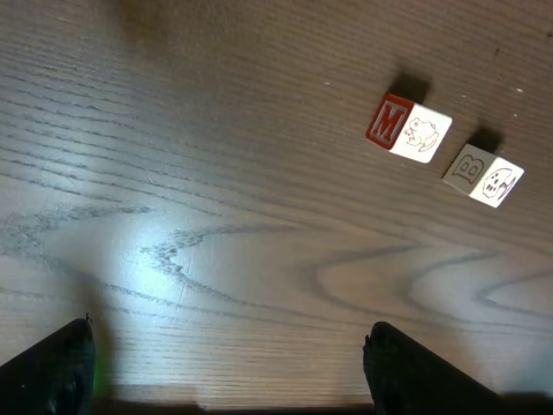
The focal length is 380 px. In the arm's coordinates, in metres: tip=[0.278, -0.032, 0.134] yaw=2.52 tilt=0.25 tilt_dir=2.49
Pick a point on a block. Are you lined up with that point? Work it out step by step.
Block: pixel (408, 128)
Where the gripper would land: (169, 158)
Gap right in the image: about 0.133 m
Gap up in the image: about 0.020 m
Image right, in the arm's axes = (cos(yaw), sin(yaw)) = (cos(2.52), sin(2.52)) = (-0.813, 0.582)
Image up, in the arm's axes = (-sin(yaw), cos(yaw)) = (-0.582, -0.813)
Move = gap right * image right + gap up * image up = 0.133 * (-0.813, 0.582) + 0.020 * (-0.582, -0.813) = (-0.120, 0.061) m
New position = tip + move = (0.278, -0.032) + (-0.120, 0.061) = (0.158, 0.029) m
Length of the move = sqrt((-0.120)^2 + 0.061^2) = 0.135 m
Lined up (within 0.02 m)? 0.135 >= 0.02, so no
